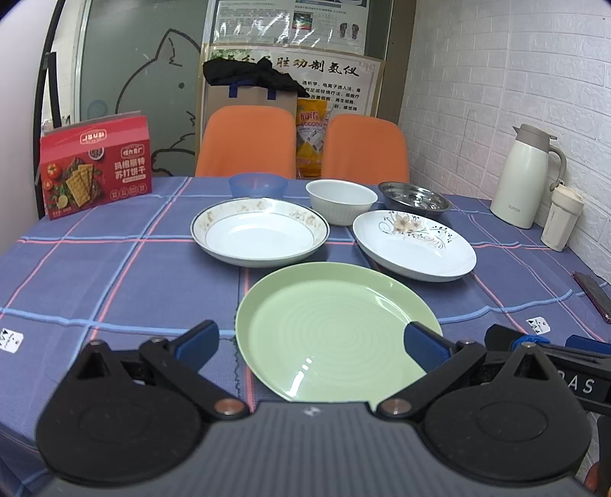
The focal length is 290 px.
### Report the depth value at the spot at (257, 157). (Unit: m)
Around 0.949m.

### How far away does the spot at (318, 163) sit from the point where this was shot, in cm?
Around 135.0cm.

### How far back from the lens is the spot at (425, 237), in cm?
Around 42.5cm.

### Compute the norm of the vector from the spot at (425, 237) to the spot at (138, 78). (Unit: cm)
Around 161.7cm.

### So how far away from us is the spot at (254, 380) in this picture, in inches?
Around 7.7in.

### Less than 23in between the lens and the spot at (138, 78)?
No.

